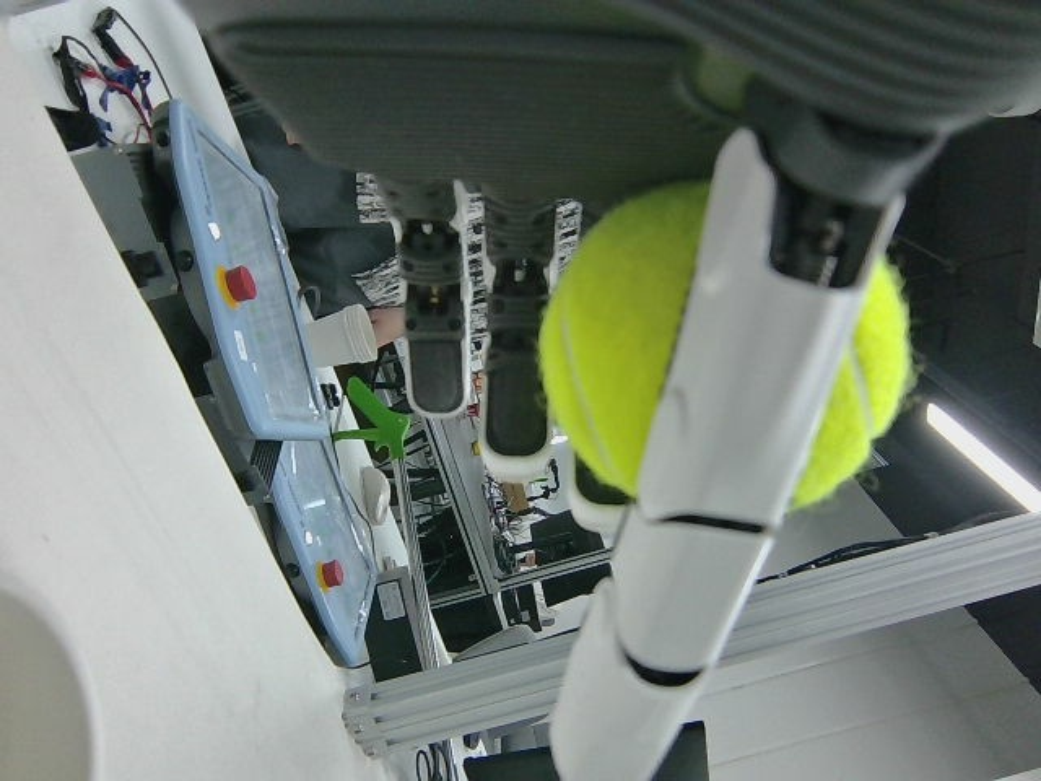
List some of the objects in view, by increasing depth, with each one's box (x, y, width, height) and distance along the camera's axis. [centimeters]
white paper cup: [307, 304, 70, 62]; 98.3 cm
white computer mouse: [361, 467, 29, 59]; 129.3 cm

